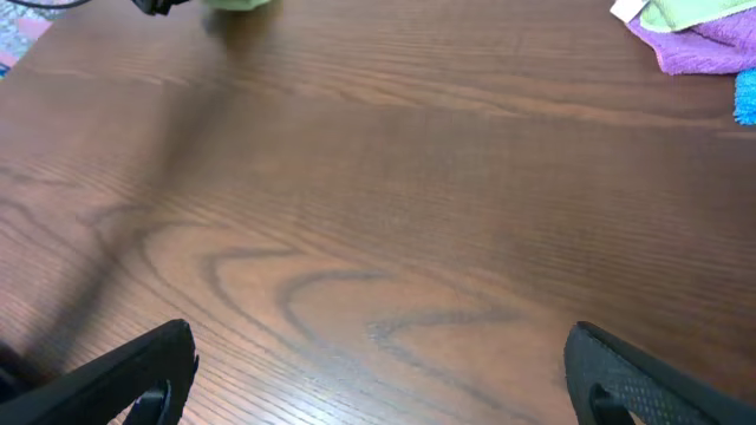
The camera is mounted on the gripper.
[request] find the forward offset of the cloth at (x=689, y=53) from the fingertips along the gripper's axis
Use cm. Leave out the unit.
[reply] 27.1
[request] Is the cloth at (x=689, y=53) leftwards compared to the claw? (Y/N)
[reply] N.
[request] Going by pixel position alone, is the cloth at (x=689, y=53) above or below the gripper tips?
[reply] Above.
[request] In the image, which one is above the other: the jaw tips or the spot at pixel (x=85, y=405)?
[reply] The jaw tips.
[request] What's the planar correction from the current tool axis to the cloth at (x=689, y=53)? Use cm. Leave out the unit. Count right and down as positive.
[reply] (26.0, -5.9)
